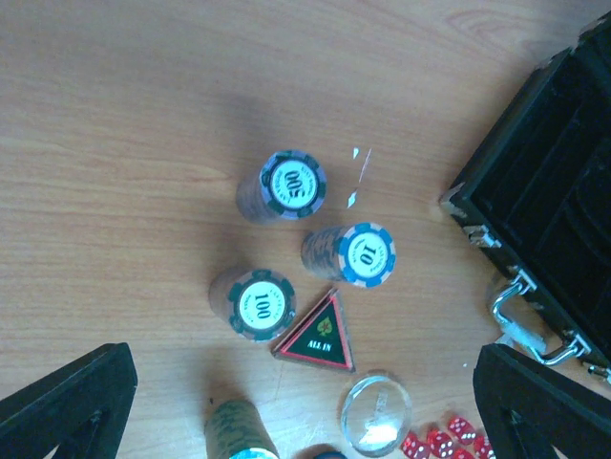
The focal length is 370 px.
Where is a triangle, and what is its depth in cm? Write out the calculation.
Position in the image: (319, 339)
Opposite edges: (278, 343), (346, 330)
Size in pixels = sqrt((346 - 278)^2 + (343 - 330)^2) = 69 px
True size: about 5.5 cm
Distance from the camera = focal length * true size / size in pixels = 370 * 5.5 / 69 = 29.5 cm
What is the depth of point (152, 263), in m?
0.25
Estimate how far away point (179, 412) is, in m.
0.25
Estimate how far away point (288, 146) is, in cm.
28.6
